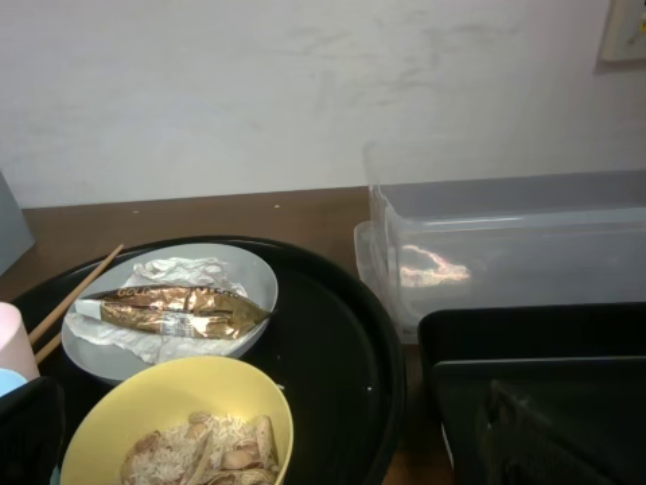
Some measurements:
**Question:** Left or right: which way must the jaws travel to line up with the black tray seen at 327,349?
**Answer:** My answer: right.

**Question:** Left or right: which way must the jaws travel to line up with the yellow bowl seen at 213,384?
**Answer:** My answer: left.

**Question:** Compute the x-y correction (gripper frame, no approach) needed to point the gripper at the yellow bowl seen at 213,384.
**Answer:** You'd move 1.4 in left and 5.0 in down.

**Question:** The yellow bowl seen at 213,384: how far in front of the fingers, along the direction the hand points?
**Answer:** Still 5.6 in.

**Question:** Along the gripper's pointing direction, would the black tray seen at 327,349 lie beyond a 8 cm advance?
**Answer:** yes

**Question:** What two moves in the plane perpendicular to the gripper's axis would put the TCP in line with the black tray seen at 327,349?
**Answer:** Move the gripper 1.7 in right and 5.7 in down.

